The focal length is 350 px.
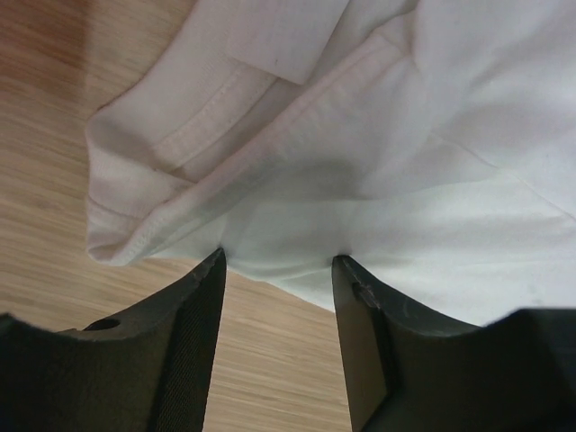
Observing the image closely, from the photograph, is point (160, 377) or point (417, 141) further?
point (417, 141)

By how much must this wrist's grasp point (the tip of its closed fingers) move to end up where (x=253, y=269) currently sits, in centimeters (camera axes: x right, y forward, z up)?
(-1.2, 0.4, -0.4)

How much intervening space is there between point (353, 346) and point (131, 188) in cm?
9.5

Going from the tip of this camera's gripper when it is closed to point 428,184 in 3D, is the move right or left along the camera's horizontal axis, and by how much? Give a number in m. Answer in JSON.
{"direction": "right", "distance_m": 0.054}

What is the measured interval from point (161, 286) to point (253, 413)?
0.448 feet

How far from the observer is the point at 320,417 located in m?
0.246

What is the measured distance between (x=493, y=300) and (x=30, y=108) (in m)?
0.203

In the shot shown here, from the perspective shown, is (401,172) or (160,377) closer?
(160,377)

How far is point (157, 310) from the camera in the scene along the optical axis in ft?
0.285

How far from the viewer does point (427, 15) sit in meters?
0.096

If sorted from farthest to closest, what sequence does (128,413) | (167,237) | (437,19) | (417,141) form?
1. (167,237)
2. (417,141)
3. (437,19)
4. (128,413)

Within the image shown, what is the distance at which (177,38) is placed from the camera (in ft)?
0.332

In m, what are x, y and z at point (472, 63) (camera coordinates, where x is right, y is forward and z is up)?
(0.055, 0.104, 0.046)

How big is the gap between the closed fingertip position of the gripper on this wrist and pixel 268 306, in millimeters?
36

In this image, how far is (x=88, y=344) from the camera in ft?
0.145

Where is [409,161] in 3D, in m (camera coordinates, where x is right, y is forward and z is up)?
(0.042, 0.122, 0.020)

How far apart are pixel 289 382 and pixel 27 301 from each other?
15.1 centimetres

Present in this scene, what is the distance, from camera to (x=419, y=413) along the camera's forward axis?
0.208 ft

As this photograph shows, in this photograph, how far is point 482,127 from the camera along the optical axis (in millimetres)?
116

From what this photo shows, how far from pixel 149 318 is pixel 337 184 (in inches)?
3.01

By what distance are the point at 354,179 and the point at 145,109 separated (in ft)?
0.242

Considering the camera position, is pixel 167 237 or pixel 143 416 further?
pixel 167 237

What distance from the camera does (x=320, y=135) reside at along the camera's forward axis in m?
0.115

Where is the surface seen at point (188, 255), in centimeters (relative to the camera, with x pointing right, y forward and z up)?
(-4.2, 15.0, -1.6)

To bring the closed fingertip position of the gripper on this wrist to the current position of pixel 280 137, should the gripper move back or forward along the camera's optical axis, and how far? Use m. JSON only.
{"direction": "back", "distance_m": 0.033}

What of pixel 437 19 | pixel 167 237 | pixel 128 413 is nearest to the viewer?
pixel 128 413

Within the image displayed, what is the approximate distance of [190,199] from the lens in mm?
129
